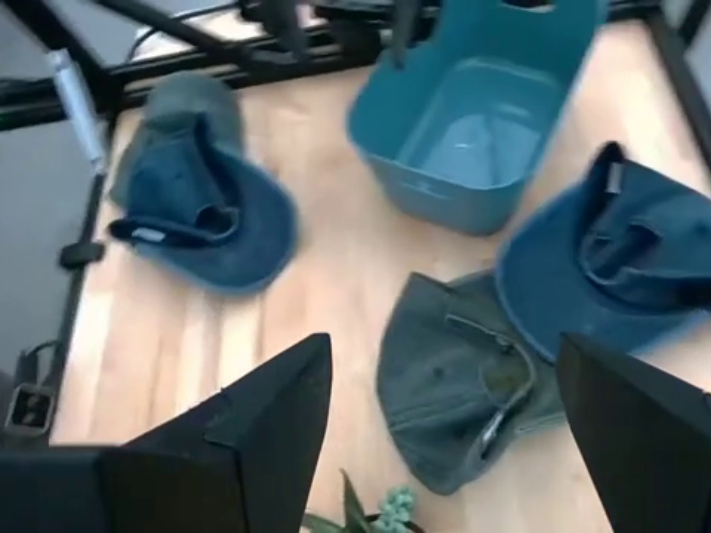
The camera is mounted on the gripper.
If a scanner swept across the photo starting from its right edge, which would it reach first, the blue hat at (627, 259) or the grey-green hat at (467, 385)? the blue hat
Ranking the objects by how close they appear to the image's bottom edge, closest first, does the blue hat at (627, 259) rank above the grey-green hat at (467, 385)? no
